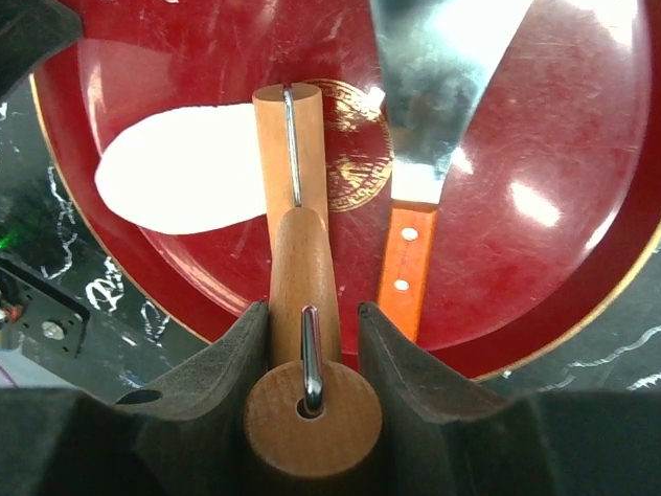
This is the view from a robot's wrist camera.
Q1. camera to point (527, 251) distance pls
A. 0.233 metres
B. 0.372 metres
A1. A.

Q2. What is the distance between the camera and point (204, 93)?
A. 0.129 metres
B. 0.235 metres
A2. B.

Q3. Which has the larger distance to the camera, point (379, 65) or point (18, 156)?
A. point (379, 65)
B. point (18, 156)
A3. B.

